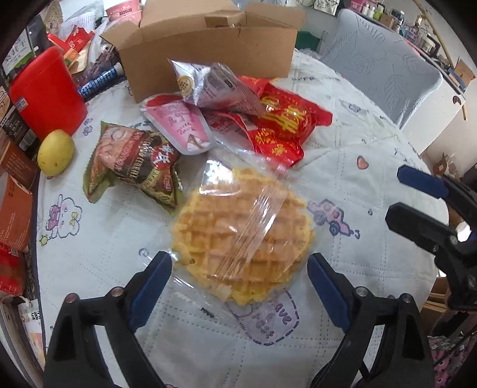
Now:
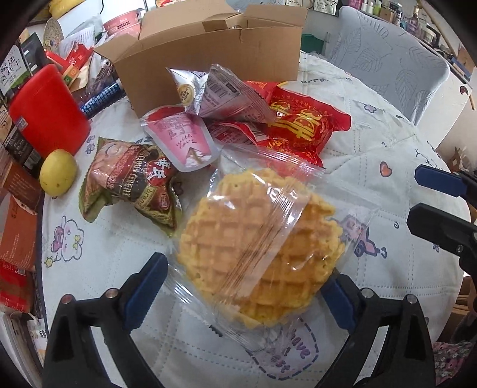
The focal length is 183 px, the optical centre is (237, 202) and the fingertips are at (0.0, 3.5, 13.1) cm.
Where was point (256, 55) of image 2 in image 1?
[253, 52]
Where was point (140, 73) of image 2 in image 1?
[142, 62]
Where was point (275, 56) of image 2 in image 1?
[270, 54]
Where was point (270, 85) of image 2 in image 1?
[263, 81]
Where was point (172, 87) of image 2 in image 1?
[171, 77]
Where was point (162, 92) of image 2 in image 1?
[160, 80]
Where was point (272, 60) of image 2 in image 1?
[266, 58]
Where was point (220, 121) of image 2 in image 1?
[215, 111]
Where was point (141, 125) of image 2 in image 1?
[140, 110]
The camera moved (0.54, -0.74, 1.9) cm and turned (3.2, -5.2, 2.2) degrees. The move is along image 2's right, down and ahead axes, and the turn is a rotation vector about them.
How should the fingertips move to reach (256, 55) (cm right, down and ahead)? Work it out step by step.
Match in image 1: (253, 52)
Lens distortion: too large to triangulate
Estimated depth ≈ 16.5 cm
Right of the camera ≈ 2.3 cm
Down from the camera ≈ -17.4 cm
Offset = (right, down, depth) - fingertips = (2.3, -17.4, 16.5) - (0.0, 3.5, 13.1) = (2.3, -20.9, 3.4) cm
Between the fingers? no
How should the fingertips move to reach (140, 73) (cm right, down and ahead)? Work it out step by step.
Match in image 1: (142, 62)
Lens distortion: too large to triangulate
Estimated depth ≈ 14.3 cm
Right of the camera ≈ -10.7 cm
Down from the camera ≈ -14.1 cm
Offset = (right, down, depth) - fingertips = (-10.7, -14.1, 14.3) - (0.0, 3.5, 13.1) = (-10.7, -17.6, 1.2) cm
Between the fingers? no
